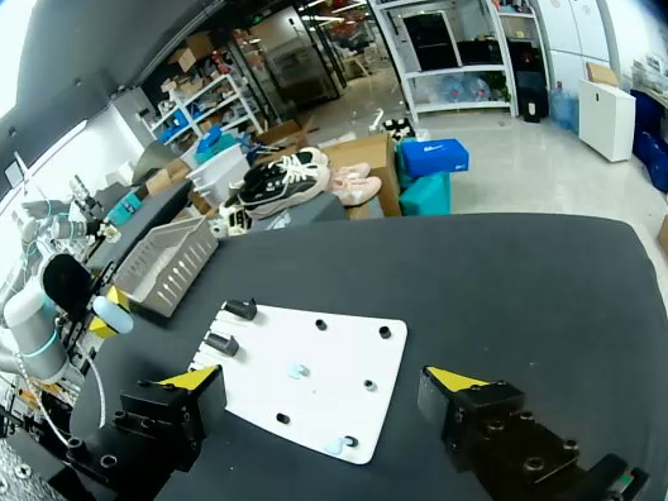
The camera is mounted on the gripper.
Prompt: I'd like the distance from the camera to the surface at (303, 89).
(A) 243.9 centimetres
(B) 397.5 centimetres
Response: (B)

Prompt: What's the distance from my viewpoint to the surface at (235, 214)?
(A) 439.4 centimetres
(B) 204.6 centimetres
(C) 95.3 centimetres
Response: (C)

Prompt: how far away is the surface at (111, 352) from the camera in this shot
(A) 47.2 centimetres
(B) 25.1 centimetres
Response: (A)

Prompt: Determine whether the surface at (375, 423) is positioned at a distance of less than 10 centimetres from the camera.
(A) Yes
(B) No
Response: (B)

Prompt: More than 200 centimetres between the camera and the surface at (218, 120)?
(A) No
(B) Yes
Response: (B)

